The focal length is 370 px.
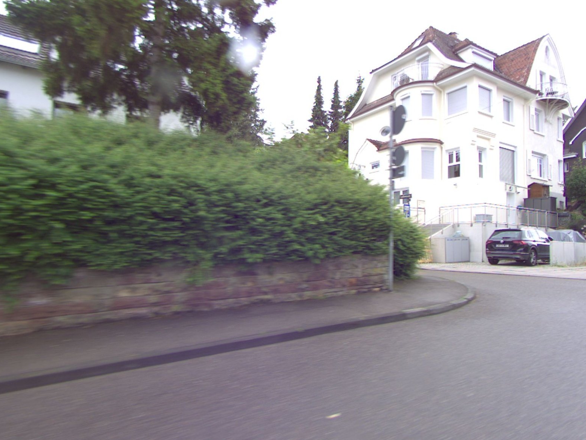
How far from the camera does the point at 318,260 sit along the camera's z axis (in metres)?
7.01

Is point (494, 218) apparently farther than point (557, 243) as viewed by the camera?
Yes

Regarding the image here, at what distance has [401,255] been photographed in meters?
9.54

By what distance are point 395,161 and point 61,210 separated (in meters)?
6.14

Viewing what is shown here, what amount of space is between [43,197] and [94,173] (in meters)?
0.68

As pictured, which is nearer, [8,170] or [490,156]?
[8,170]

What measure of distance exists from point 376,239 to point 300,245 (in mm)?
2490

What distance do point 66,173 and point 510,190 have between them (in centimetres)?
2667

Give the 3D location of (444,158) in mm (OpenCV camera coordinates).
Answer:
(9640, -3784, 24125)

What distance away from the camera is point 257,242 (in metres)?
6.26

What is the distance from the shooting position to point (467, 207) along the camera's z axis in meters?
22.4

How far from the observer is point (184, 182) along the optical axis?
5.58 metres

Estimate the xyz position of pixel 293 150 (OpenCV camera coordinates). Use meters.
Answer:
(0.00, -1.40, 7.79)

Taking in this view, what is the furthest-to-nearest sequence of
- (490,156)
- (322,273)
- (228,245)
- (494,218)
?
(490,156)
(494,218)
(322,273)
(228,245)

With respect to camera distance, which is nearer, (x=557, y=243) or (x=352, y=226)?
(x=352, y=226)

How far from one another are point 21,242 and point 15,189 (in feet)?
2.04

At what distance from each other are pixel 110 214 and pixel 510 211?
2600cm

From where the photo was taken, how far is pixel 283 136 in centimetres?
833

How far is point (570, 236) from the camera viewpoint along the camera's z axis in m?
20.2

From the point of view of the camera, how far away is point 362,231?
7473 millimetres

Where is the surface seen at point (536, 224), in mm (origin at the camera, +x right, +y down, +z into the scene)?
(14548, 269, 22812)

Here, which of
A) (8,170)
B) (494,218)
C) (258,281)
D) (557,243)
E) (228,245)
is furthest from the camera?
(494,218)

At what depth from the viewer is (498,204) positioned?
24.0m
